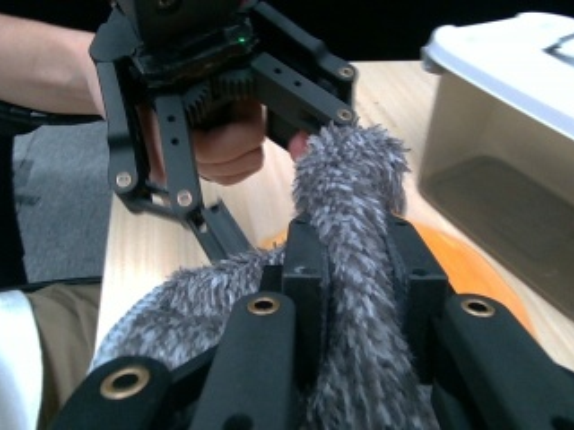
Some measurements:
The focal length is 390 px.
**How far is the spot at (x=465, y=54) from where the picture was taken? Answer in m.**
Depth: 0.242 metres.

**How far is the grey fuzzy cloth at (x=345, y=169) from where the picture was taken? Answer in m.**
Depth: 0.101 metres.

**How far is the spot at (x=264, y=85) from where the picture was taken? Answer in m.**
Depth: 0.165 metres.

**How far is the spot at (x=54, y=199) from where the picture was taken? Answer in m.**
Depth: 1.283 metres.

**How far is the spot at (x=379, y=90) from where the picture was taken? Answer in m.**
Depth: 0.491 metres.

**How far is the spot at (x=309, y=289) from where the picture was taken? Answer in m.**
Depth: 0.072 metres.

